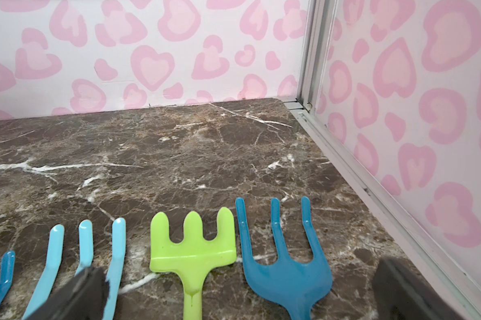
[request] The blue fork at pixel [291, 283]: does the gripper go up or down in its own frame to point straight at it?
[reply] down
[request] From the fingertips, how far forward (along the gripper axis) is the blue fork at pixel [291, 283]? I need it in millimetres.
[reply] approximately 77 millimetres
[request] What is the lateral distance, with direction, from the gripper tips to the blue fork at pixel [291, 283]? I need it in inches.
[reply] 1.6 inches right
